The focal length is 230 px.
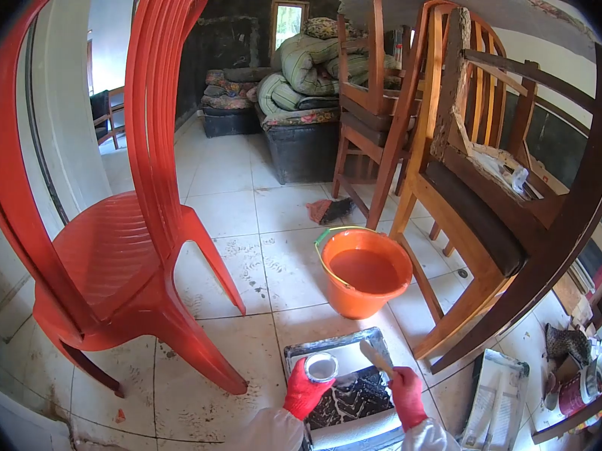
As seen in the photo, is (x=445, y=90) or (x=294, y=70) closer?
(x=445, y=90)

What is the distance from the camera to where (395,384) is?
0.367 metres

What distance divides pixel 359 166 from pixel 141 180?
1263 millimetres

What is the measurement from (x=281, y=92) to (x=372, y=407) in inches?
56.11

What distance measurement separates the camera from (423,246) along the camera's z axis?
99.9 cm

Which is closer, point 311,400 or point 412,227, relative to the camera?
point 311,400

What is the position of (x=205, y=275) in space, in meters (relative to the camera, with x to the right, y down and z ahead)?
(-0.357, 0.184, 0.801)

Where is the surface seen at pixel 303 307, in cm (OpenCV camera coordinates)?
(0.8, 26.6, 72.7)

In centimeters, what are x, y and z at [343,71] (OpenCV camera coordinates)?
(20.2, -74.2, 92.2)

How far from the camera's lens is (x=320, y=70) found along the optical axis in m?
1.051

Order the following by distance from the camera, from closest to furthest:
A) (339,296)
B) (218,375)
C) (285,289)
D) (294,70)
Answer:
1. (218,375)
2. (339,296)
3. (285,289)
4. (294,70)

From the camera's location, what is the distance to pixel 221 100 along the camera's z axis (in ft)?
5.946

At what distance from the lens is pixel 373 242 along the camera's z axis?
70.1 cm

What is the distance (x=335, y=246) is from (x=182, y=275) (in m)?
0.572

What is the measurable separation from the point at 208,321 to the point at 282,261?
1.176ft

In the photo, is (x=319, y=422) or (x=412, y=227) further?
(x=412, y=227)

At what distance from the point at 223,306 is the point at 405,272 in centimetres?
58.5

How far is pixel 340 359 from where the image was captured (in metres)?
0.584

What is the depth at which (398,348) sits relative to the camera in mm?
606

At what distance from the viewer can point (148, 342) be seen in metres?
0.541

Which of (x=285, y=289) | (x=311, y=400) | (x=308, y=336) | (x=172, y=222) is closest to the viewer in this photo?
(x=172, y=222)

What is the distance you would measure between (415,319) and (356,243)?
349mm

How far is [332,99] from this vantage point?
106.5 centimetres
